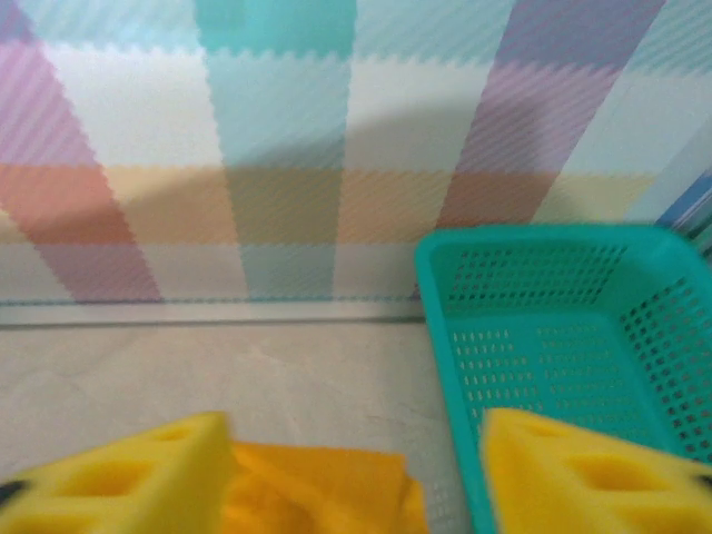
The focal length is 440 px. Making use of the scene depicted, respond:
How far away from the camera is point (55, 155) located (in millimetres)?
301

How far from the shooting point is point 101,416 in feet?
1.21

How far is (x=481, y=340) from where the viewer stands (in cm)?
43.7

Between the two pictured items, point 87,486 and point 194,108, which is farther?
point 194,108

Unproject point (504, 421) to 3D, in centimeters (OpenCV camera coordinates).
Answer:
(2.9, 2.9, 8.3)

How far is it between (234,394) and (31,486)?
34.2cm

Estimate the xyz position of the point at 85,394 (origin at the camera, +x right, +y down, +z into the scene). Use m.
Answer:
(-0.232, 0.110, 0.378)

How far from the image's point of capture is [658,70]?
285 mm

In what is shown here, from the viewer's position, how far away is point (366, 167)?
33.2cm

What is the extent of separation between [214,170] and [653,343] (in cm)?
42.6

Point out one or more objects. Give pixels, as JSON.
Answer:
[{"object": "green plastic mesh basket", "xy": [556, 335]}]

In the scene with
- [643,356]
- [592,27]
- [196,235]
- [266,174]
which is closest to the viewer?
[592,27]

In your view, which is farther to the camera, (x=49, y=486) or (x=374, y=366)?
(x=374, y=366)

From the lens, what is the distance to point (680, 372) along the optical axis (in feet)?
1.28

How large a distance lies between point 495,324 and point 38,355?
1.435 ft

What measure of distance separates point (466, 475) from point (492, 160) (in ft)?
0.74

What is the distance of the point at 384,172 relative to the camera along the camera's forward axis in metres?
0.34

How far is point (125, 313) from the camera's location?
0.44 meters
